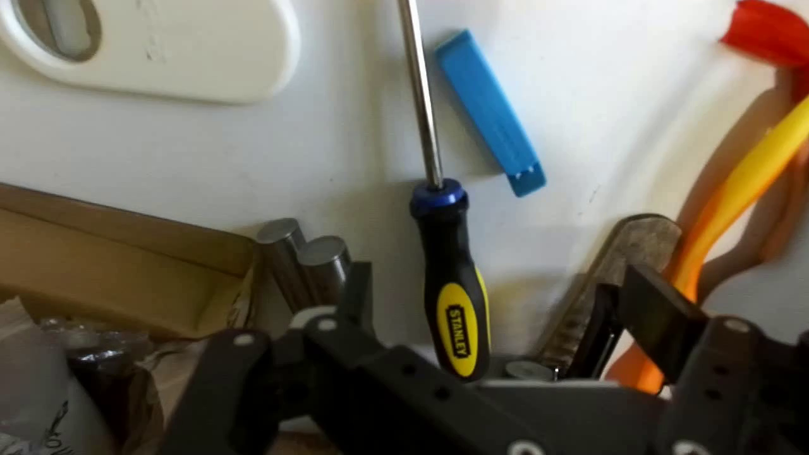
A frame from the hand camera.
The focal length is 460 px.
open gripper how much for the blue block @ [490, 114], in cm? About 1.4 centimetres
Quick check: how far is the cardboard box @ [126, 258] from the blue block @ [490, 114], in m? About 0.161 metres
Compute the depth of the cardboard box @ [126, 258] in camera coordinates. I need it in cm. About 19.6 centimetres
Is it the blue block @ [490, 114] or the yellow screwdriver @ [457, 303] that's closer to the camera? The blue block
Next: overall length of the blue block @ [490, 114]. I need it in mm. About 61 millimetres
